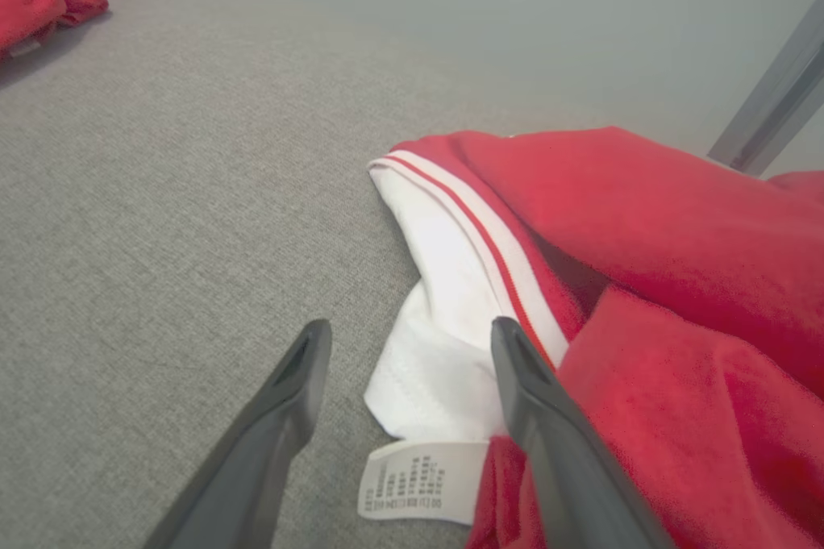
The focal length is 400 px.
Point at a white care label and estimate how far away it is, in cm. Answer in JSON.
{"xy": [414, 480], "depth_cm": 10.7}
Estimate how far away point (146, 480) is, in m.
0.113
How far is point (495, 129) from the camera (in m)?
0.235
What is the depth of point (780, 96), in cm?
42.8
